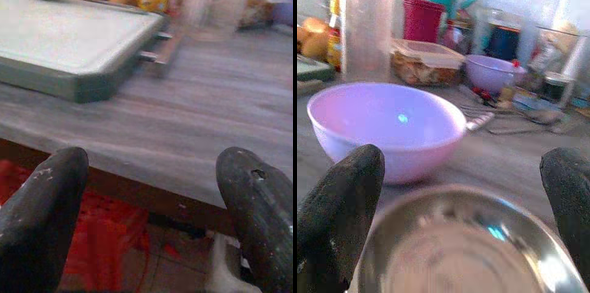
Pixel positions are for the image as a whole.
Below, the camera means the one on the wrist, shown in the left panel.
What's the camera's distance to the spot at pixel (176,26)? roughly 15.7 inches
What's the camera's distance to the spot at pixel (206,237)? roughly 35.0 inches
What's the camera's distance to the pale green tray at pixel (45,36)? roughly 9.6 inches
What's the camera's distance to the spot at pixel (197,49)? roughly 13.2 inches
